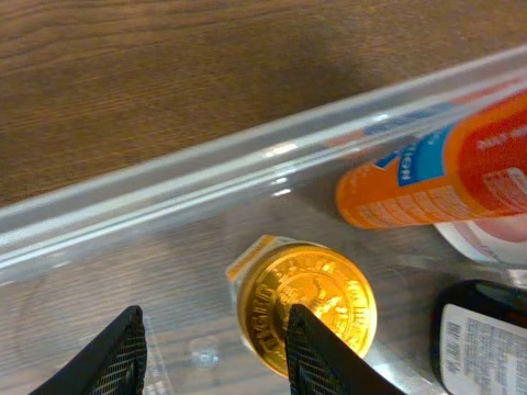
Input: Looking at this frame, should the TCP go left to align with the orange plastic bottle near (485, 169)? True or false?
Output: false
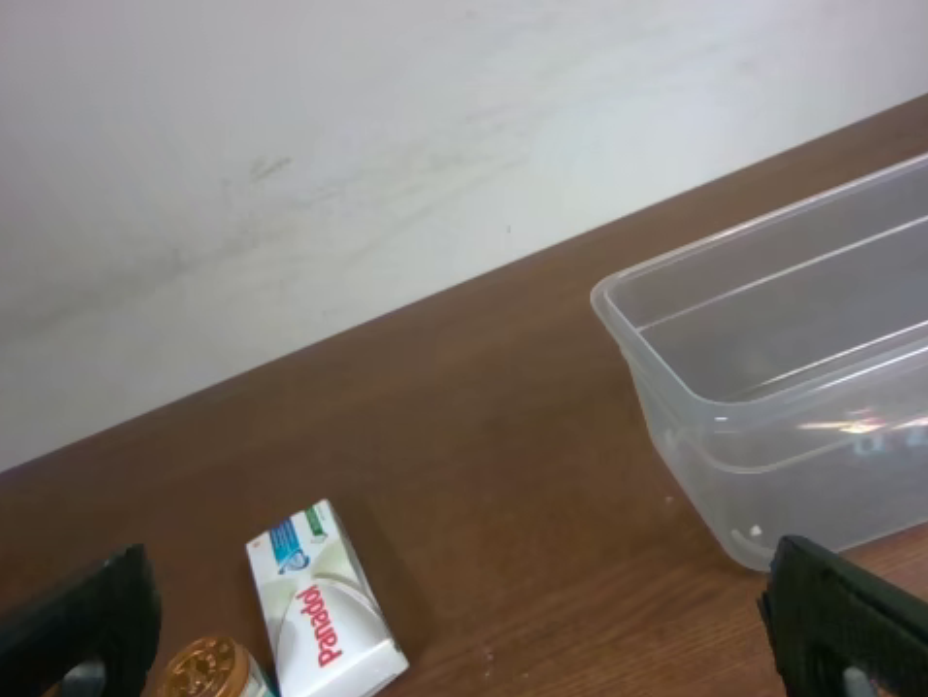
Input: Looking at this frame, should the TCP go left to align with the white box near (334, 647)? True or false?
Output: true
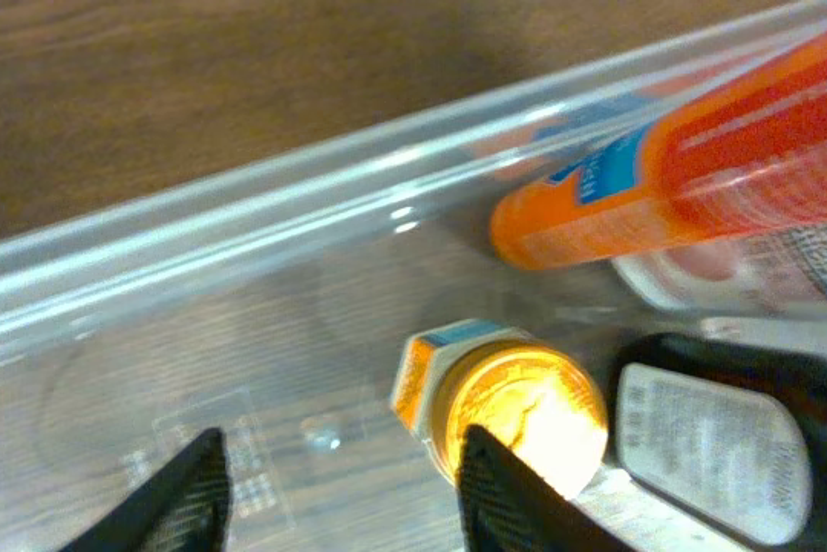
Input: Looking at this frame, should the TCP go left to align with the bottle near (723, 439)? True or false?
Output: false
